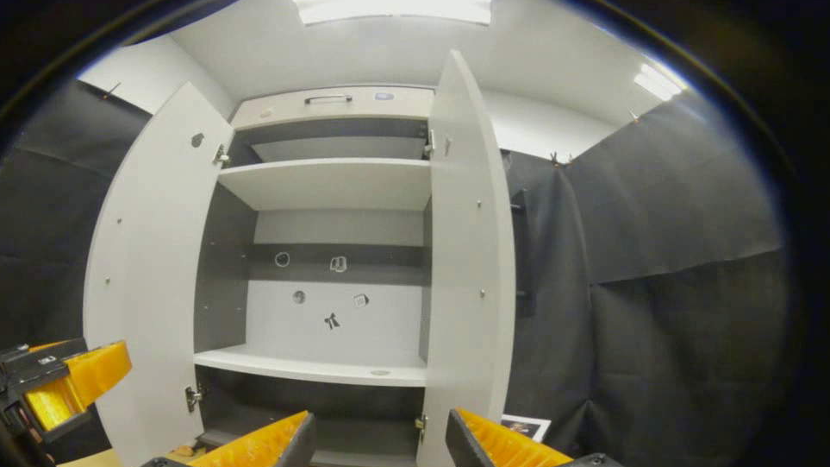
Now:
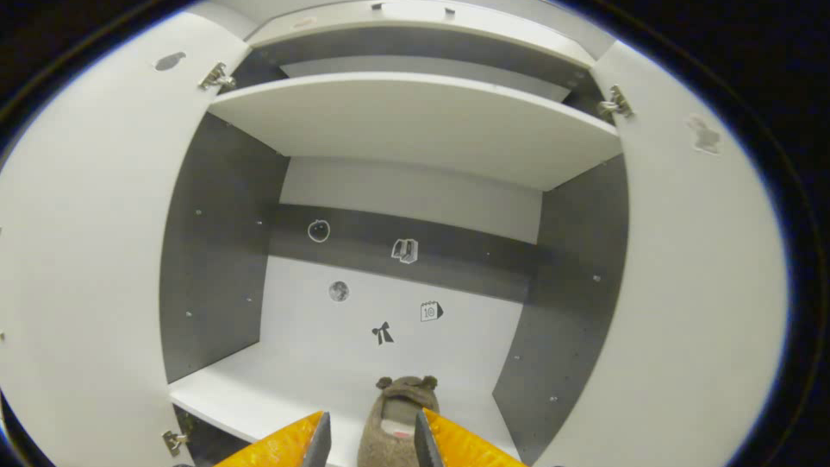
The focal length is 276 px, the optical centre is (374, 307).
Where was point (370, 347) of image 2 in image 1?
[323, 332]
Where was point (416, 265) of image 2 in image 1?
[347, 272]
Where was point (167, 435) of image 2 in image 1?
[188, 391]
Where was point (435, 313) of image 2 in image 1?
[364, 302]
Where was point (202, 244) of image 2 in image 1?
[214, 264]
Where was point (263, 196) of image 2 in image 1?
[244, 239]
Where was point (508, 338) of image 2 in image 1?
[417, 311]
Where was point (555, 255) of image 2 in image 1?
[426, 246]
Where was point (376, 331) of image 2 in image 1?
[327, 320]
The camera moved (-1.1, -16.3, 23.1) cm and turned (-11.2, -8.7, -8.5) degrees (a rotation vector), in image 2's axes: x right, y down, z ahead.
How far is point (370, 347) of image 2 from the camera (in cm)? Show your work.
Same point in image 1: (323, 332)
Lens distortion: small
Without the rotation = (323, 332) rotated by (11.2, 8.7, 8.5) degrees = (366, 273)
Parallax in y = 273 - 347 = -74 px
Pixels from centre = 273 - 307 = -34 px
Depth = (focal length * move down - pixels from centre * move ahead) / parallax = (276 * (-16.3) - (-34) * 23.1) / (-74) = (-4498.8 - (-785.4)) / (-74) = -3713.4 / (-74) = 50.2 cm
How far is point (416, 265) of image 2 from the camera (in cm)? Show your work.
Same point in image 1: (347, 272)
Lens distortion: small
Without the rotation = (347, 272) rotated by (11.2, 8.7, 8.5) degrees = (399, 215)
Parallax in y = 215 - 265 = -50 px
Pixels from centre = 215 - 307 = -92 px
Depth = (focal length * move down - pixels from centre * move ahead) / parallax = (276 * (-16.3) - (-92) * 23.1) / (-50) = (-4498.8 - (-2125.2)) / (-50) = -2373.6 / (-50) = 47.5 cm
